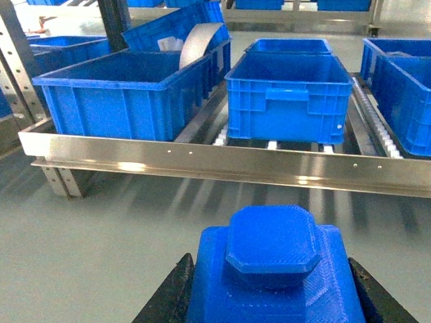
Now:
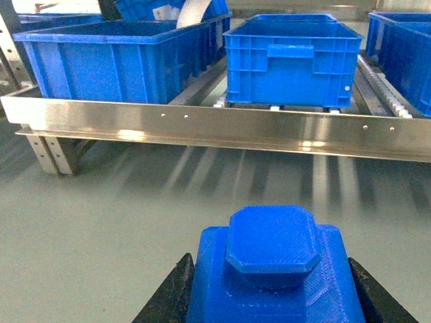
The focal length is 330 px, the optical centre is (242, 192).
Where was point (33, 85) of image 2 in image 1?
[47, 118]
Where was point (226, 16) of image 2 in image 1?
[227, 42]
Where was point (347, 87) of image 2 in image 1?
[339, 126]
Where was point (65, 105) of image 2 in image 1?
[78, 141]
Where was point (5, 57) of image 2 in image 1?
[21, 93]
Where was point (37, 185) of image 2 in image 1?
[48, 206]
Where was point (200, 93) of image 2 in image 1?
[203, 127]
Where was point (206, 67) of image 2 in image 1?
[208, 94]
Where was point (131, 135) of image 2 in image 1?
[140, 167]
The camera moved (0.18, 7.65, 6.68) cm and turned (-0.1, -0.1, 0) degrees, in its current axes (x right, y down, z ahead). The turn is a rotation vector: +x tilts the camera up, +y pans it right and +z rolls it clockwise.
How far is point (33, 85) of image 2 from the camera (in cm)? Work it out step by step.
In image 1: (47, 118)
Lens distortion: small
With the camera's turn undone = (47, 118) rotated by (0.1, 0.1, 0) degrees = (48, 117)
Parallax in y = 117 - 85 = 32 px
Pixels from centre = 117 - 192 = -75 px
Depth = (focal length * move down - pixels from centre * move ahead) / parallax = (330 * 7.65 - (-75) * 6.68) / 32 = (2524.5 - (-501)) / 32 = 3025.5 / 32 = 94.5 cm
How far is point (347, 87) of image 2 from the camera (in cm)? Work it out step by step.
In image 1: (339, 126)
Lens distortion: small
With the camera's turn undone = (339, 126) rotated by (0.1, 0.1, 0) degrees = (340, 125)
Parallax in y = 125 - 87 = 38 px
Pixels from centre = 125 - 192 = -67 px
Depth = (focal length * move down - pixels from centre * move ahead) / parallax = (330 * 7.65 - (-67) * 6.68) / 38 = (2524.5 - (-447.56)) / 38 = 2972.06 / 38 = 78.2 cm
